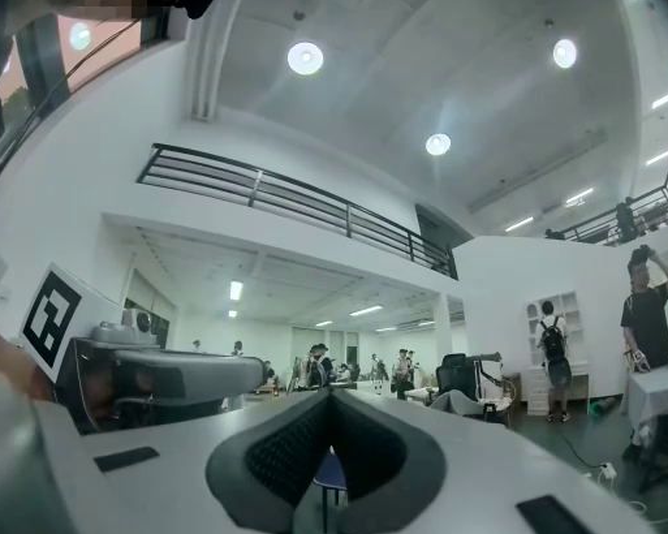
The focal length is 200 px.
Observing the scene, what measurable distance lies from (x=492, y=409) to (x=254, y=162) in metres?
4.723

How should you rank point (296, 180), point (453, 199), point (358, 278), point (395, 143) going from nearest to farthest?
point (296, 180), point (358, 278), point (395, 143), point (453, 199)

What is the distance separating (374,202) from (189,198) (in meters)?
3.507

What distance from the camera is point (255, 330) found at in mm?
5864

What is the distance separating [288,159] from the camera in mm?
3443

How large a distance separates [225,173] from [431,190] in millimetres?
5506

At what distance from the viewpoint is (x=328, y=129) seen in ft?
13.381

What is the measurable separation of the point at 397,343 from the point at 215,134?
24.717ft

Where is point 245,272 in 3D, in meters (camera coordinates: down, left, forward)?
(0.093, 1.712, 3.576)

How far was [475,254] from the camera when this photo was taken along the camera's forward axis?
4.224 metres

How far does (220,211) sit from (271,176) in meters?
1.129

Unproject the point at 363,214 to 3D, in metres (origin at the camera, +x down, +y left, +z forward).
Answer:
(-1.062, -0.598, 3.867)

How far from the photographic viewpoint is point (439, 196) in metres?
5.701

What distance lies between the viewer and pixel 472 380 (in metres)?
2.155

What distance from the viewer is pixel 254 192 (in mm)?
2723

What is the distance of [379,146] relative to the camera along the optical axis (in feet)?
15.200

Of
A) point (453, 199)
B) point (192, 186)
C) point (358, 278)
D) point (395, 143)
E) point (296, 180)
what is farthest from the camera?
point (453, 199)

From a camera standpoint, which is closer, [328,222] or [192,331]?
[328,222]

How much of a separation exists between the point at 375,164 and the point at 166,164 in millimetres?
4156

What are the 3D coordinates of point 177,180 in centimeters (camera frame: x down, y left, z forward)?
(-127.4, 217.2, 222.1)

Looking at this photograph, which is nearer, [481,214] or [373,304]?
[373,304]

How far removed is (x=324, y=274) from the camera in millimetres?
3608

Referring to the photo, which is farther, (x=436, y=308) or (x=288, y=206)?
(x=436, y=308)
